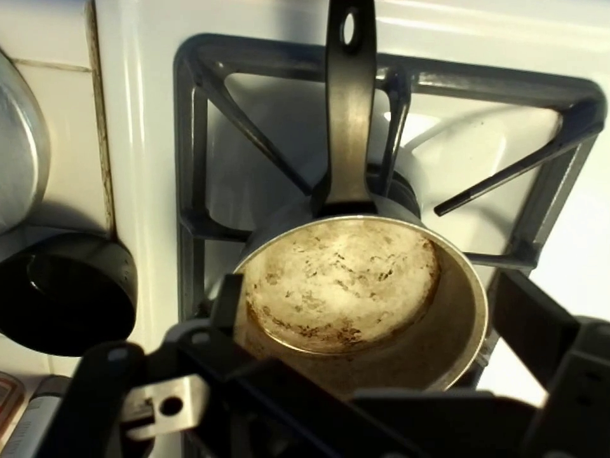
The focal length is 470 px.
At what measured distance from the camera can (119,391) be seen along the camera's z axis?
94 mm

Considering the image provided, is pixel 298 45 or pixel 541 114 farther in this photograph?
pixel 541 114

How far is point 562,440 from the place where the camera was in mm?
75

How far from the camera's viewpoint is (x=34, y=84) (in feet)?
0.888

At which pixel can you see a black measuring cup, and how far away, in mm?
(59, 298), 342 mm

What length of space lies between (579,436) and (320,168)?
0.266m

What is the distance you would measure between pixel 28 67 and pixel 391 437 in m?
0.288

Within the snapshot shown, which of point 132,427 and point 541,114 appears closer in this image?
point 132,427

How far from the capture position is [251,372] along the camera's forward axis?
0.094 m

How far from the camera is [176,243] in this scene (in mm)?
338

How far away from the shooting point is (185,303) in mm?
366

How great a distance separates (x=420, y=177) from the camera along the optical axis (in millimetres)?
343

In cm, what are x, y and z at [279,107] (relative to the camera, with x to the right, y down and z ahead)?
(-1.7, -7.9, 30.5)

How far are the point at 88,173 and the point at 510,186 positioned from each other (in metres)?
0.293

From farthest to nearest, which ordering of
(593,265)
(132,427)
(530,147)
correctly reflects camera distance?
(593,265) > (530,147) > (132,427)

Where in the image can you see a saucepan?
(343, 286)

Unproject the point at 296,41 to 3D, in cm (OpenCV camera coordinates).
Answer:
(-0.5, -10.5, 26.3)

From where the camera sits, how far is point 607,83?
284 mm

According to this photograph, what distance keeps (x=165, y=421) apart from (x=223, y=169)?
0.752 feet
